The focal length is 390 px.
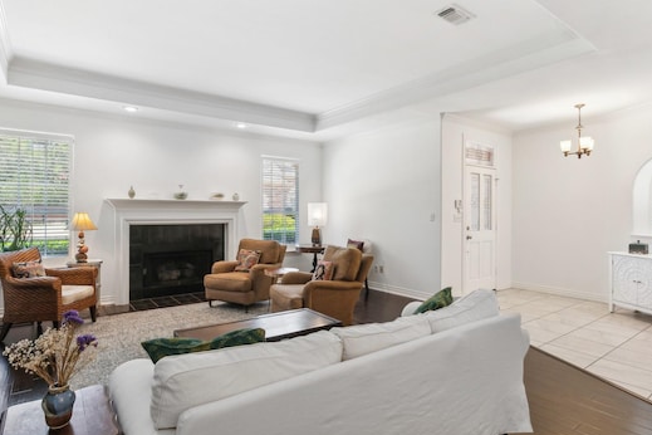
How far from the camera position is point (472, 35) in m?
3.50

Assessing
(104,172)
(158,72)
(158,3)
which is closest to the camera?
(158,3)

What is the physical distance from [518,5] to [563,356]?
301cm

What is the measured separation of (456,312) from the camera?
2.13 metres

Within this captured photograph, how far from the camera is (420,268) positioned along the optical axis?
18.9 ft

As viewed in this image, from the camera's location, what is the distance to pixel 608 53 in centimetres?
333

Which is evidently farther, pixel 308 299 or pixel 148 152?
pixel 148 152

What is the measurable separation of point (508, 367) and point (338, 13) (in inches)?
110

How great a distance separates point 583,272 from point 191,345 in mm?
6027

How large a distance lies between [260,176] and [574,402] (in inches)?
211

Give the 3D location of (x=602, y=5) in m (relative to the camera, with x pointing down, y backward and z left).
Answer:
(-1.42, -2.61, -1.86)

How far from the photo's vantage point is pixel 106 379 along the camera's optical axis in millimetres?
2960

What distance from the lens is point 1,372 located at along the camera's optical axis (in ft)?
10.2

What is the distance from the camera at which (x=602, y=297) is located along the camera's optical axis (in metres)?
5.59

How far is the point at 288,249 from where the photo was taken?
7031 millimetres

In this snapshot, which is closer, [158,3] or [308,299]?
[158,3]

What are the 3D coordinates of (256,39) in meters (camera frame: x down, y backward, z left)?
(-1.67, -3.59, 0.65)

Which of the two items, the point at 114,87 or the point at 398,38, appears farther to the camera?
the point at 114,87

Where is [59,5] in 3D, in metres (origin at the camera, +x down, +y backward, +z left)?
(-1.66, -2.97, 2.09)

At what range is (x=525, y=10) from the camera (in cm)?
306

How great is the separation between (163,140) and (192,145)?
44 cm

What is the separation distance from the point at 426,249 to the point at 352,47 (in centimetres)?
309

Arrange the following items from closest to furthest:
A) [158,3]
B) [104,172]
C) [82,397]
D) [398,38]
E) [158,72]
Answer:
[82,397], [158,3], [398,38], [158,72], [104,172]
